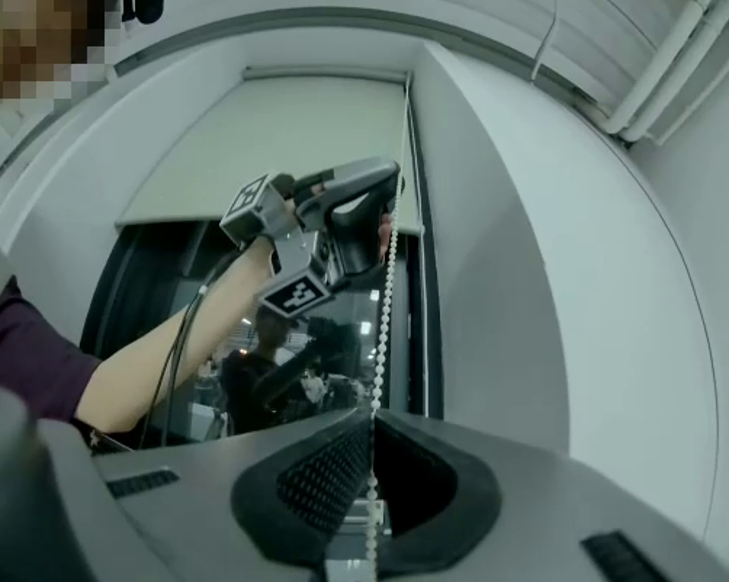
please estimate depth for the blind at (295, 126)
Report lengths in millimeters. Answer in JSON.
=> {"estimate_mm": 543}
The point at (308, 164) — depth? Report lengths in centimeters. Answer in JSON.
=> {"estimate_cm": 47.7}
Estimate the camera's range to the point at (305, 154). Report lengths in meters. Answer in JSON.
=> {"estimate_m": 0.493}
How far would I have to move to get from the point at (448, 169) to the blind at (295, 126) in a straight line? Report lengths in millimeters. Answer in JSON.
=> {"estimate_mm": 464}
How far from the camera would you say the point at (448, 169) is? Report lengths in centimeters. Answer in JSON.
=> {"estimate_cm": 38.8}
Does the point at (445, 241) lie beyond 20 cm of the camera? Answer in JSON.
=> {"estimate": true}
